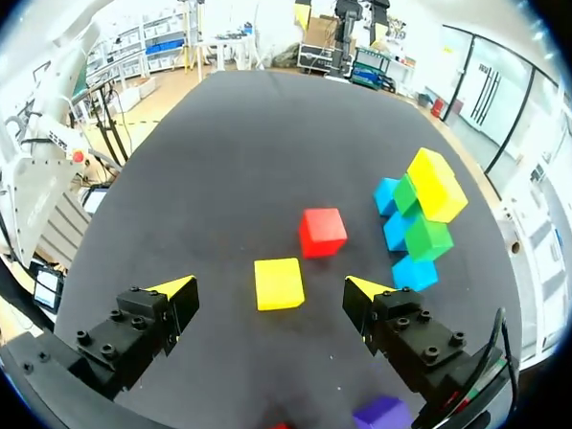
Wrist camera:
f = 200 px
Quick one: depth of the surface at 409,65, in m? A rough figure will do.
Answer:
It's about 2.91m away.
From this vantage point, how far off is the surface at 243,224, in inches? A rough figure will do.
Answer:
About 7in.
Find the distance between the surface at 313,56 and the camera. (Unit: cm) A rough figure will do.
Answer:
Estimated at 275cm.
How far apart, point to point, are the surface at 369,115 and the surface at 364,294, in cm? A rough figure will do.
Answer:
~41cm
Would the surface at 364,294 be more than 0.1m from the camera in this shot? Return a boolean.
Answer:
False
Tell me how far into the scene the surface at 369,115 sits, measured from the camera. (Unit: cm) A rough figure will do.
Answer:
About 38cm.
